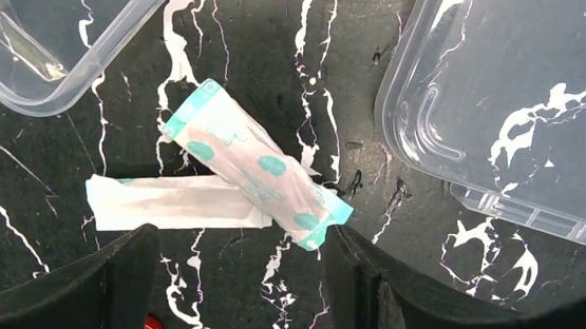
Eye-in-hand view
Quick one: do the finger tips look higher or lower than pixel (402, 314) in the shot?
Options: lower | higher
higher
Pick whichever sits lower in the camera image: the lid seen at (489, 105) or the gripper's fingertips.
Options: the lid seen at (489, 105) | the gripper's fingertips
the gripper's fingertips
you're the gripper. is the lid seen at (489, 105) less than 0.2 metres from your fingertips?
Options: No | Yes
Yes
